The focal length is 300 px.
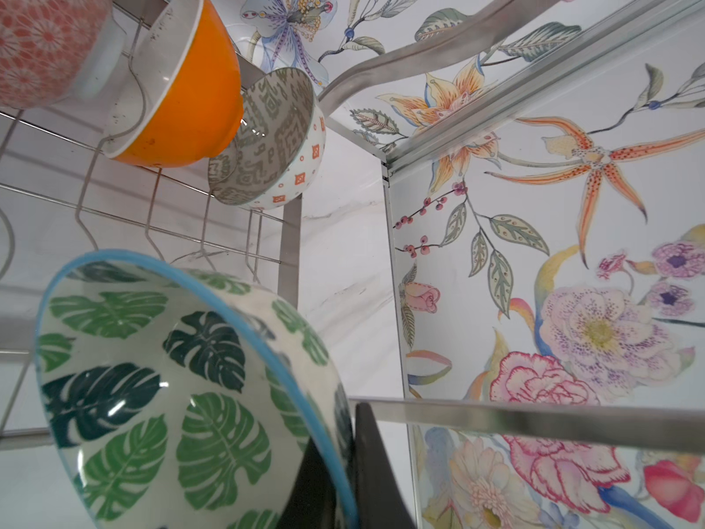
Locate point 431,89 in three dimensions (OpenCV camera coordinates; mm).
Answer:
(123, -256, 458)

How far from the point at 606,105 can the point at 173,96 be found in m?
0.488

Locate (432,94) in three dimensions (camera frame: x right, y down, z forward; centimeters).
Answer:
(12.6, -25.3, 46.7)

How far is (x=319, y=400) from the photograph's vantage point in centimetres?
6.8

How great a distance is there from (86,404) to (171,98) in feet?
0.458

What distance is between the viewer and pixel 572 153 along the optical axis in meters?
0.399

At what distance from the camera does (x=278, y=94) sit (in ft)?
0.854

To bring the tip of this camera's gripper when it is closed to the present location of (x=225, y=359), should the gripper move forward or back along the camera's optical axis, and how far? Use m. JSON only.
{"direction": "forward", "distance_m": 0.027}

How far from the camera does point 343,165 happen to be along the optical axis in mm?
446

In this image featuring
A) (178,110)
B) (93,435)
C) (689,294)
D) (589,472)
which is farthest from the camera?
(589,472)

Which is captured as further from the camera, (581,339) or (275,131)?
(581,339)

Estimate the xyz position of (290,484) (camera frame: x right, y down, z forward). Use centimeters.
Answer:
(-2.5, 8.0, 11.7)

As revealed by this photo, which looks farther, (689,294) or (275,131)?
(689,294)

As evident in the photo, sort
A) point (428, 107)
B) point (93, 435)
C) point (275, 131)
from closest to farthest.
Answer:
point (93, 435) < point (275, 131) < point (428, 107)

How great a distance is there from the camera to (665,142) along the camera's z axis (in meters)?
0.339

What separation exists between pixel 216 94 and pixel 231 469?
186 millimetres

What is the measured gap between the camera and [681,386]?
30.8 centimetres

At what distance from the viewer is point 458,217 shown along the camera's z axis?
0.502m

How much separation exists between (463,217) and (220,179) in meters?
0.384

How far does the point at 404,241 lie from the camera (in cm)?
57.1

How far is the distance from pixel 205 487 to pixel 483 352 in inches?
16.13

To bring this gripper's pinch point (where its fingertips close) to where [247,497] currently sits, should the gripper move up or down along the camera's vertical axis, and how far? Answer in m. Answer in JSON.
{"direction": "down", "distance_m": 0.038}

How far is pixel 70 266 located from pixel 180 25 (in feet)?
0.664

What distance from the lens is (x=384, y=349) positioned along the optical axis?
421 millimetres

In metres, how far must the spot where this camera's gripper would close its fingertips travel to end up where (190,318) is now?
0.071

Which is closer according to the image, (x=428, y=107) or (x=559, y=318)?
(x=559, y=318)

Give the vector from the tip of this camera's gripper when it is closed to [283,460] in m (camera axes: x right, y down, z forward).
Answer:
(-0.025, 0.026, 0.023)
